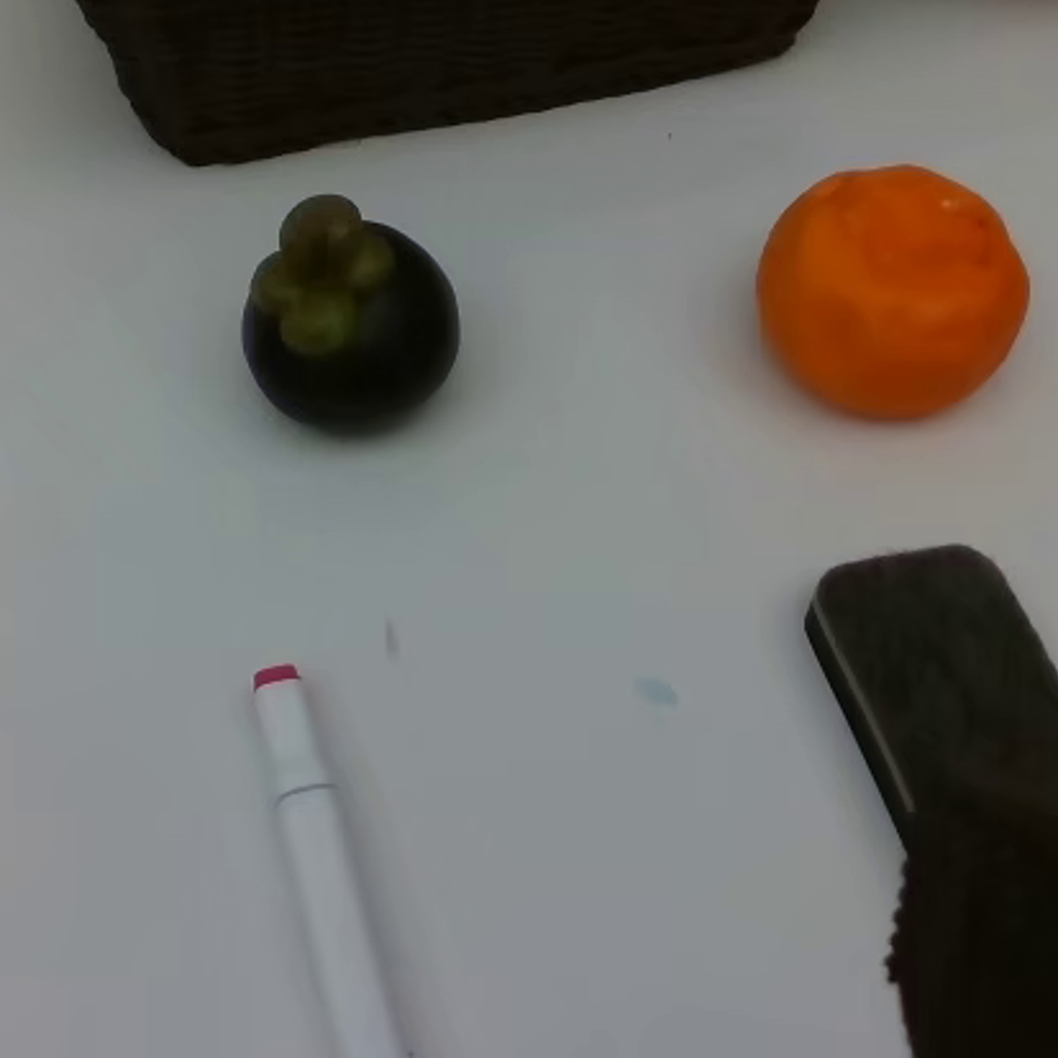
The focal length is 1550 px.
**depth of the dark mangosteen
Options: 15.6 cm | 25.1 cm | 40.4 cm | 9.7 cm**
40.4 cm

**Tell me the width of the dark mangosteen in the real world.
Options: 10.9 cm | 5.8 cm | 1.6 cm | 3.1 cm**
5.8 cm

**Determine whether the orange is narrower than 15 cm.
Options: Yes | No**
Yes

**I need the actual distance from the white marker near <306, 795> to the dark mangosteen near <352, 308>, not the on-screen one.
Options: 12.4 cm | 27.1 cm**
12.4 cm

